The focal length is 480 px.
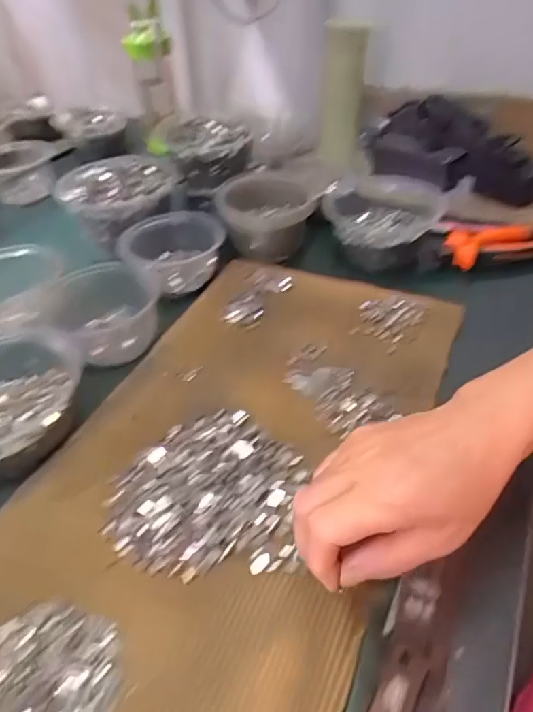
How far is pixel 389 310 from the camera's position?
0.486 m

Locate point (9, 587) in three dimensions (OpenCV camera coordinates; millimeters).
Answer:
(-171, 155, 320)

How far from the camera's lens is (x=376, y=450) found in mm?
261

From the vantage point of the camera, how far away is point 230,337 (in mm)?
489

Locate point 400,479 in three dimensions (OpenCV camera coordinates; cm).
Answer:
(6.7, 6.2, 24.2)

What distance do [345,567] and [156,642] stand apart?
12.2cm

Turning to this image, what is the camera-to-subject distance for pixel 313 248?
0.637 meters

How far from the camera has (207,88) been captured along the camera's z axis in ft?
3.611

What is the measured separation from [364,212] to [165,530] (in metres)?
0.458

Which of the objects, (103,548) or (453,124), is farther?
(453,124)

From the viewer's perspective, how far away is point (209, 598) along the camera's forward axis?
29.5 cm

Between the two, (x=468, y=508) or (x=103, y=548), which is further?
(x=103, y=548)

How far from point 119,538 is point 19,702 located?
0.098m

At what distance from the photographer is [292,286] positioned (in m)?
0.525

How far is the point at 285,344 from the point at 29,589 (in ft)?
0.954

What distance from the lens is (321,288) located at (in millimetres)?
524

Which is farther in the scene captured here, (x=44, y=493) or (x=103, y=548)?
(x=44, y=493)

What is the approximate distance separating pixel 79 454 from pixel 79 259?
0.511 m

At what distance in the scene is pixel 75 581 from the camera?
1.015 feet

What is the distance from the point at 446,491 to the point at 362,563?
2.33 inches

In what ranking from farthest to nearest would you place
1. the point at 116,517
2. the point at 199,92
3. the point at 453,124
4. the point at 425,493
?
1. the point at 199,92
2. the point at 453,124
3. the point at 116,517
4. the point at 425,493

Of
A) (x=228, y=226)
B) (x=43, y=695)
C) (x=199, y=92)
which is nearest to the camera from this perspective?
(x=43, y=695)

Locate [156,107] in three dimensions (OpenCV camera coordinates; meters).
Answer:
(-0.191, -0.432, 0.835)
